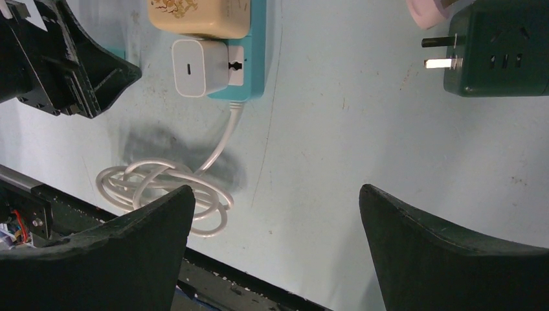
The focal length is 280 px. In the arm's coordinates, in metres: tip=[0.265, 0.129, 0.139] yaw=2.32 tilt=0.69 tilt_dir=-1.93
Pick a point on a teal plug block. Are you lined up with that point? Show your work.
Teal plug block: pixel (237, 93)
Spot straight below the gripper: (324, 138)
Offset right in the picture: about -0.074 m
Offset up in the picture: about 0.044 m
Picture right, in the arm's axes = (cos(yaw), sin(yaw)) = (cos(2.32), sin(2.32)) = (-0.681, 0.732)
Picture up, in the arm's axes = (-sin(yaw), cos(yaw)) = (-0.732, -0.681)
Move = offset right * picture right + offset up * picture up = -0.074 * (-0.681, 0.732) + 0.044 * (-0.732, -0.681) = (0.018, -0.084) m
New position = tip + move = (0.265, 0.129) + (0.018, -0.084) = (0.283, 0.045) m
Distance to move = sqrt(0.018^2 + (-0.084)^2) = 0.086 m
Lined up (within 0.02 m)? 0.086 >= 0.02, so no
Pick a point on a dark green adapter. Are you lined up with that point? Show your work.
Dark green adapter: pixel (494, 63)
Spot straight below the gripper: (324, 138)
Offset right in the picture: about 0.112 m
Offset up in the picture: about 0.066 m
Picture right, in the arm's axes = (cos(yaw), sin(yaw)) = (cos(2.32), sin(2.32)) = (-0.681, 0.732)
Picture up, in the arm's axes = (-sin(yaw), cos(yaw)) = (-0.732, -0.681)
Move = offset right * picture right + offset up * picture up = 0.112 * (-0.681, 0.732) + 0.066 * (-0.732, -0.681) = (-0.125, 0.037) m
New position = tip + move = (0.265, 0.129) + (-0.125, 0.037) = (0.140, 0.166) m
Distance to move = sqrt((-0.125)^2 + 0.037^2) = 0.130 m
Lined up (within 0.02 m)? 0.130 >= 0.02, so no
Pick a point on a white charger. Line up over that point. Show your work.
White charger: pixel (199, 55)
Spot straight below the gripper: (324, 138)
Offset right in the picture: about -0.080 m
Offset up in the picture: about 0.074 m
Picture right, in the arm's axes = (cos(yaw), sin(yaw)) = (cos(2.32), sin(2.32)) = (-0.681, 0.732)
Picture up, in the arm's axes = (-sin(yaw), cos(yaw)) = (-0.732, -0.681)
Move = offset right * picture right + offset up * picture up = -0.080 * (-0.681, 0.732) + 0.074 * (-0.732, -0.681) = (0.000, -0.109) m
New position = tip + move = (0.265, 0.129) + (0.000, -0.109) = (0.265, 0.020) m
Distance to move = sqrt(0.000^2 + (-0.109)^2) = 0.109 m
Lined up to begin with (within 0.02 m)? 0.109 >= 0.02, so no
